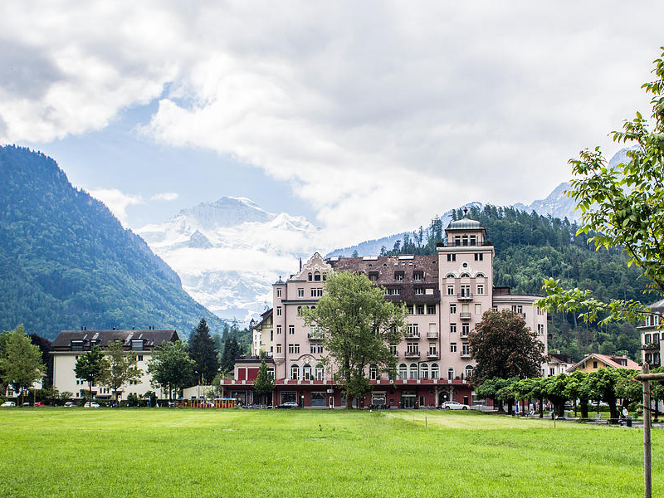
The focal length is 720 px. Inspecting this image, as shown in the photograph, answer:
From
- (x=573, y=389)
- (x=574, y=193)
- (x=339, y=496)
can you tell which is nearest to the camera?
(x=574, y=193)

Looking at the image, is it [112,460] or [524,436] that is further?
[524,436]

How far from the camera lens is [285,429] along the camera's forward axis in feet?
160

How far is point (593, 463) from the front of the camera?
2732 cm

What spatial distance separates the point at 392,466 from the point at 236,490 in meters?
7.19

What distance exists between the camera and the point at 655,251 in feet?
43.3

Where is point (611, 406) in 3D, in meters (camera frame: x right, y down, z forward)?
(25.00, 14.08, 64.64)

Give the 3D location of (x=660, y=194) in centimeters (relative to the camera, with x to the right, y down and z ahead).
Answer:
(565, -94, 1242)

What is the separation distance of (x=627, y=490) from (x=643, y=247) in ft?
35.9

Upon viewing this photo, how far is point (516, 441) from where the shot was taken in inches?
1455

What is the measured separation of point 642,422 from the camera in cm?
6157

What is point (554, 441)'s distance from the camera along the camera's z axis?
37.2 metres

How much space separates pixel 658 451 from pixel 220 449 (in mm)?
19164

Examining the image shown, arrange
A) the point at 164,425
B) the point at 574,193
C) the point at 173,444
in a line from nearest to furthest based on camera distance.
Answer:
the point at 574,193
the point at 173,444
the point at 164,425

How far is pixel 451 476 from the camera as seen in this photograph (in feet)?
77.6

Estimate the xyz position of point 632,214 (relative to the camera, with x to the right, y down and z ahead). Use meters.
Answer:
(5.23, -0.60, 12.60)

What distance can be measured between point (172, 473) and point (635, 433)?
29651 mm

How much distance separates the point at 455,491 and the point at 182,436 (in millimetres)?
23466

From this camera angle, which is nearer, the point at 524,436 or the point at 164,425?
the point at 524,436

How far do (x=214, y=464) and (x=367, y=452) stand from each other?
23.7ft

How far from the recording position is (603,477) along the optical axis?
23362mm

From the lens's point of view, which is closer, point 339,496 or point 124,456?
point 339,496

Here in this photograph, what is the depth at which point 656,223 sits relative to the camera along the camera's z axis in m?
12.8
